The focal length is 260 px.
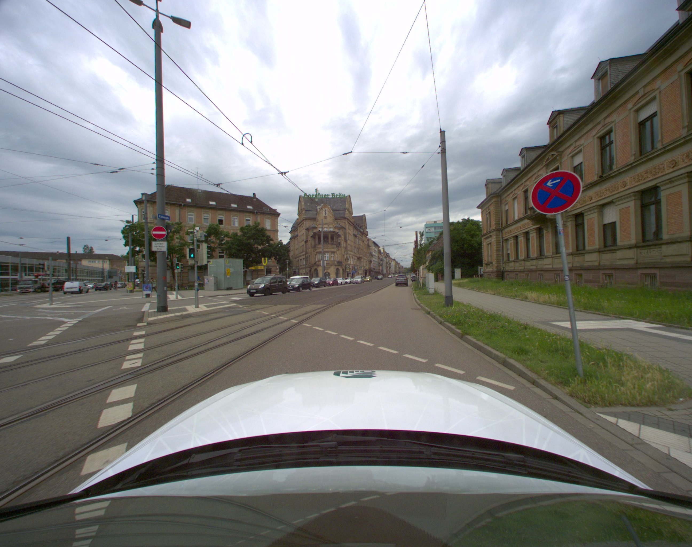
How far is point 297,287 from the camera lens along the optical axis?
2691 cm

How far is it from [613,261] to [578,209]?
4622 millimetres

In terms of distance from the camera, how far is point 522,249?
26.6 m

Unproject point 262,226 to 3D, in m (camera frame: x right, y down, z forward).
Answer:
(-19.06, -9.58, 55.84)

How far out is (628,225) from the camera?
540 inches

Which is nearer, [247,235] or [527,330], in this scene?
[527,330]

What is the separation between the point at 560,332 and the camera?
575cm

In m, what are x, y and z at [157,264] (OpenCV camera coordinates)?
(-30.52, -1.26, 40.91)

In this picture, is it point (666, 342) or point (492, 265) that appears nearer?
point (666, 342)

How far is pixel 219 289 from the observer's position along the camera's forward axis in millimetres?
33859

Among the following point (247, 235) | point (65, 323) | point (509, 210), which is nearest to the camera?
point (65, 323)

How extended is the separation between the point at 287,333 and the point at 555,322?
23.8 feet

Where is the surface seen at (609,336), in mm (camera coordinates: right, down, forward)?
(5408, 1335, 5409)

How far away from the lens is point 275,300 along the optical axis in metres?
17.7

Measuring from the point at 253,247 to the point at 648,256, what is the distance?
48655mm

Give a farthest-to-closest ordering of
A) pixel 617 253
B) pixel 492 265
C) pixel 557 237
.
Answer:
pixel 492 265 → pixel 557 237 → pixel 617 253

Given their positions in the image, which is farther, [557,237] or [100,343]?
[557,237]

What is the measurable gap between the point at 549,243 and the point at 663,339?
64.7 feet

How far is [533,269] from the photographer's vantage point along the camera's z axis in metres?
24.0

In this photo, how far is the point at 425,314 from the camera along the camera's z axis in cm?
987

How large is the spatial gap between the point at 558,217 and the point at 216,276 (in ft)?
119

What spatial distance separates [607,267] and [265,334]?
1916 cm

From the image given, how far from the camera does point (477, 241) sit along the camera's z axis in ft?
148
